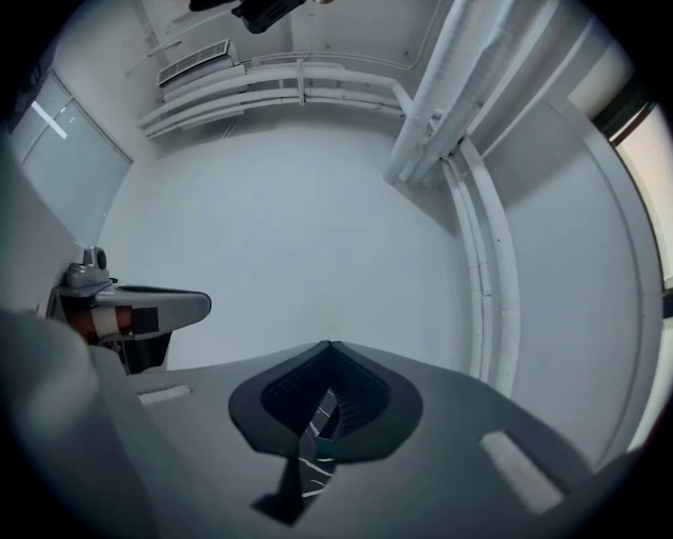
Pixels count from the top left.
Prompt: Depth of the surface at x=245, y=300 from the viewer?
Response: Measured from the camera, the surface at x=245, y=300 is 832 mm away.

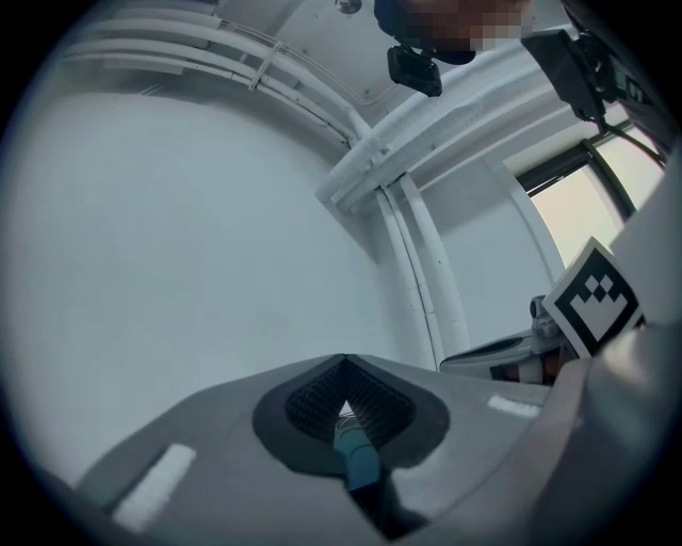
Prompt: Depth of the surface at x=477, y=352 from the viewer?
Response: Measured from the camera, the surface at x=477, y=352 is 122 mm away.

